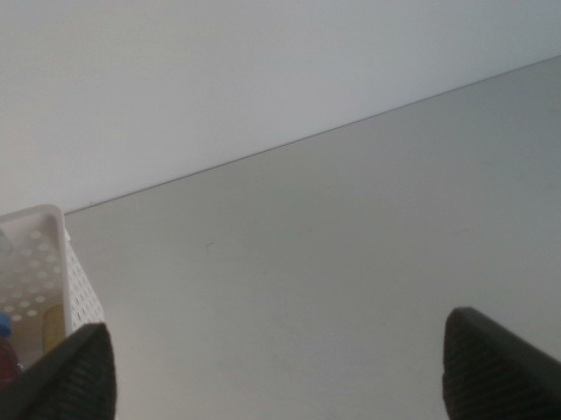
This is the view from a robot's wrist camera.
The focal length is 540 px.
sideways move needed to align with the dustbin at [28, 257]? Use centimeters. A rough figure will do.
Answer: left by 22
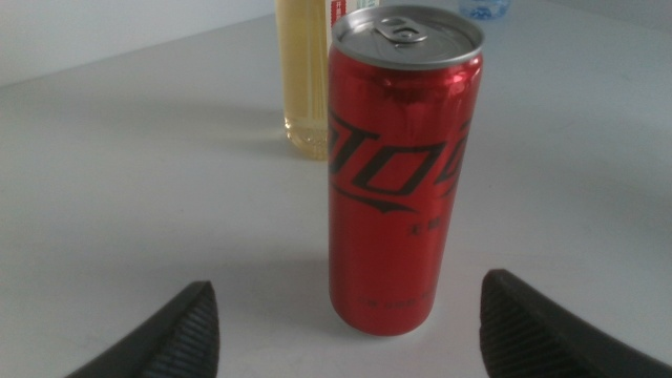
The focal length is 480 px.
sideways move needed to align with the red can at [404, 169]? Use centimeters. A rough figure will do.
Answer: right by 2
